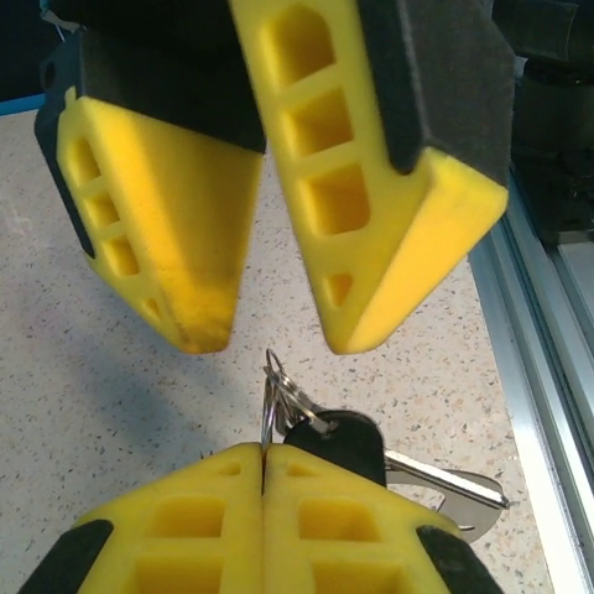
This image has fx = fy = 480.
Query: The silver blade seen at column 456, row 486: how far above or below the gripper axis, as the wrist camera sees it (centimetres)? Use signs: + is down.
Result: 2.9
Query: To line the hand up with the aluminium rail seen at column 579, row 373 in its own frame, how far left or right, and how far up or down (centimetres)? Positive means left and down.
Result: [-16.6, 7.8]
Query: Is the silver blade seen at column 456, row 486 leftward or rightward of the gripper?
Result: right
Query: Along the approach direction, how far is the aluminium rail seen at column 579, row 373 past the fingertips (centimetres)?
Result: 14.2
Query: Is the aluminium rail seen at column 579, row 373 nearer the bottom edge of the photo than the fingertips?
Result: no
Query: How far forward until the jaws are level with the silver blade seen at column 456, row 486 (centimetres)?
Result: 2.3
